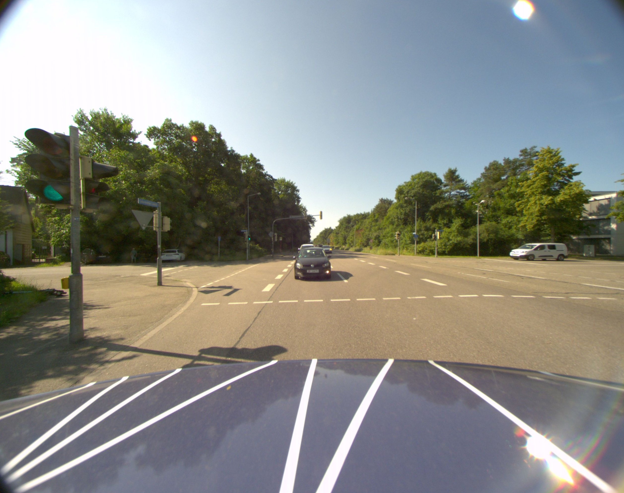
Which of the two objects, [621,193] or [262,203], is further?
[262,203]

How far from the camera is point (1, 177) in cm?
792

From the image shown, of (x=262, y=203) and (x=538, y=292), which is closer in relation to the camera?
(x=538, y=292)

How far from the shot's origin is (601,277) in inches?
485

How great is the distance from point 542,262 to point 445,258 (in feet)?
27.2

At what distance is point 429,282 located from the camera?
9219mm

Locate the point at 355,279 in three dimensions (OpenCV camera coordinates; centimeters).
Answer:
(206, 154, 1061)

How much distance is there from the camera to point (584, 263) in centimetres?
2028

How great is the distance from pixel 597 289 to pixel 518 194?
107 feet

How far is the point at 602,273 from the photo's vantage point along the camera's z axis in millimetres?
14310

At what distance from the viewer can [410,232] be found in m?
39.6

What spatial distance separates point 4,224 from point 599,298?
20778mm

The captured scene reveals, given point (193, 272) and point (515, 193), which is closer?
point (193, 272)

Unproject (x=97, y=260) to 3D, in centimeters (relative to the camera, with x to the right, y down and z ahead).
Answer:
(-1965, 133, 2095)

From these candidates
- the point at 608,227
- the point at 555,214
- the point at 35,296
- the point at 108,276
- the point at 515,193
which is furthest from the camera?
the point at 608,227

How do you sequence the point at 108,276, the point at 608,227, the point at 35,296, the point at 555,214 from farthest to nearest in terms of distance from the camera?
1. the point at 608,227
2. the point at 555,214
3. the point at 108,276
4. the point at 35,296

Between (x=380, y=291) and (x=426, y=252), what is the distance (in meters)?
29.3

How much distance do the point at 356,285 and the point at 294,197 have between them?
48.6m

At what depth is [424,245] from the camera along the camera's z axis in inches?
1331

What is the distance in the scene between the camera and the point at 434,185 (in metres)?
41.7

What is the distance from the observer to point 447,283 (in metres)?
8.96

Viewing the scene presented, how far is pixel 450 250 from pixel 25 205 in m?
38.2

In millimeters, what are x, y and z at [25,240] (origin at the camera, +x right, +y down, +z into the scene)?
(-31203, -602, 25049)
